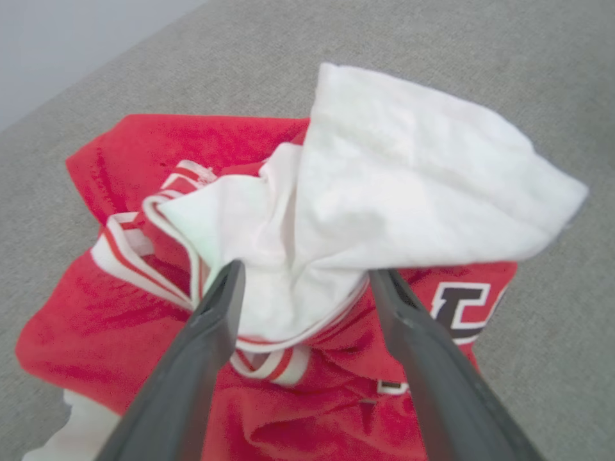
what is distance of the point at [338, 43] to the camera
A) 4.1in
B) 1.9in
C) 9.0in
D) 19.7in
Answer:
C) 9.0in
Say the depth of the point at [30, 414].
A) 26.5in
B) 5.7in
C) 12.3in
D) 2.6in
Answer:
B) 5.7in
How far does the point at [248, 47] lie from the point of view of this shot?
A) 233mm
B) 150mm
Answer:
A) 233mm
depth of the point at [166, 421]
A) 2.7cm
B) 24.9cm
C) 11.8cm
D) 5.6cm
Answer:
D) 5.6cm
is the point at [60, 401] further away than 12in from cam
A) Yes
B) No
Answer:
B) No
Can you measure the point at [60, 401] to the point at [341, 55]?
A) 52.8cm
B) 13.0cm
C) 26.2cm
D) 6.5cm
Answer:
C) 26.2cm
